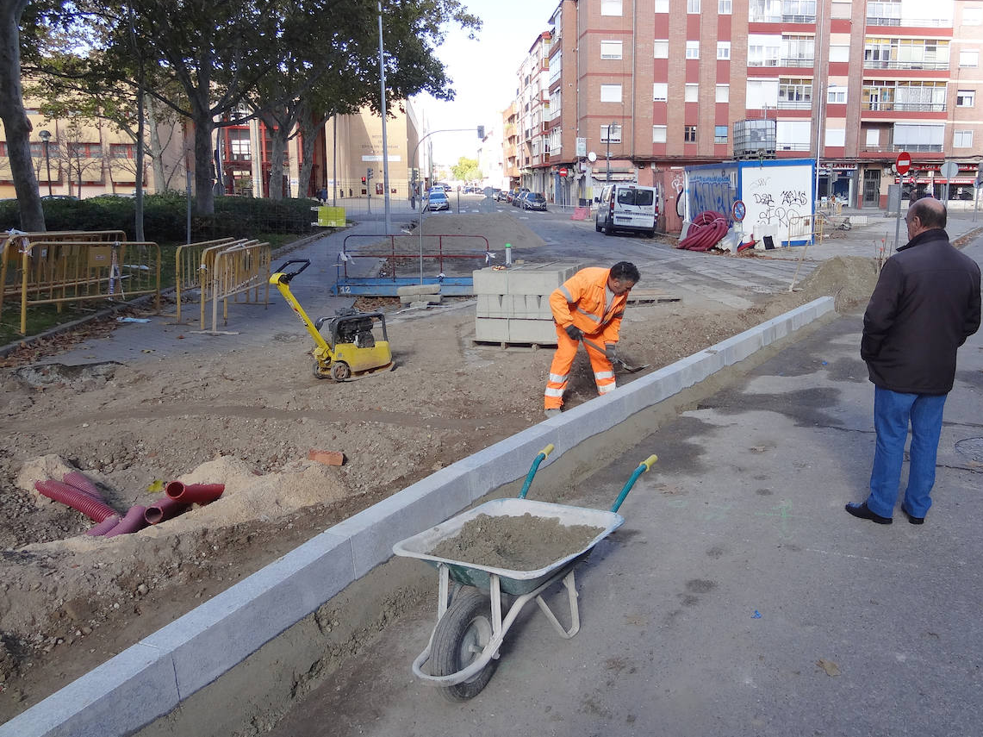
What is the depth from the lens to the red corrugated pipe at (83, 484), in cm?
499.6
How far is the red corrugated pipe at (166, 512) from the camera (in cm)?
459.4
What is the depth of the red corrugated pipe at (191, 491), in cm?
480.1
